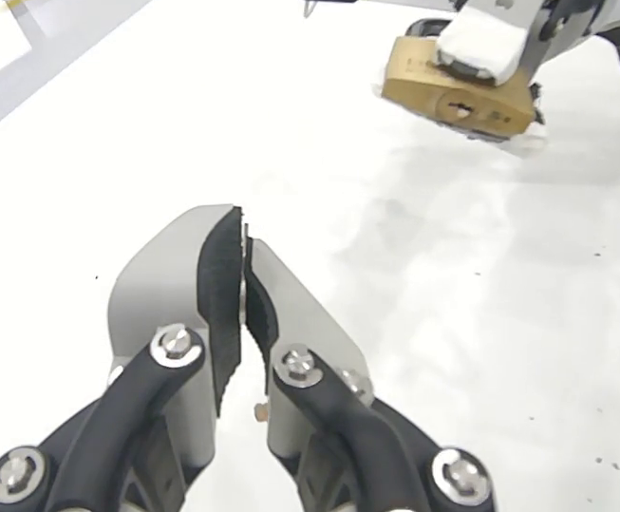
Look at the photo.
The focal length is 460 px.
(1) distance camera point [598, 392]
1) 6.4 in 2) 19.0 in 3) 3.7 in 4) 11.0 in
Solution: 4
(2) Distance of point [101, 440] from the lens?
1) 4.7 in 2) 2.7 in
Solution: 2
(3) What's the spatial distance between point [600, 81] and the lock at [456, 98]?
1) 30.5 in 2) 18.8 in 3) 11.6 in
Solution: 2
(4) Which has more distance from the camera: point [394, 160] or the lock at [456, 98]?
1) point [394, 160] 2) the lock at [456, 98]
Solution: 1
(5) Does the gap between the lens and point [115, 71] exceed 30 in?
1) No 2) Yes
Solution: 1
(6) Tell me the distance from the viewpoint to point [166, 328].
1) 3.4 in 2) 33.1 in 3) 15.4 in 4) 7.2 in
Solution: 1
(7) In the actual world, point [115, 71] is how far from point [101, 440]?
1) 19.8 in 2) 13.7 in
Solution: 1
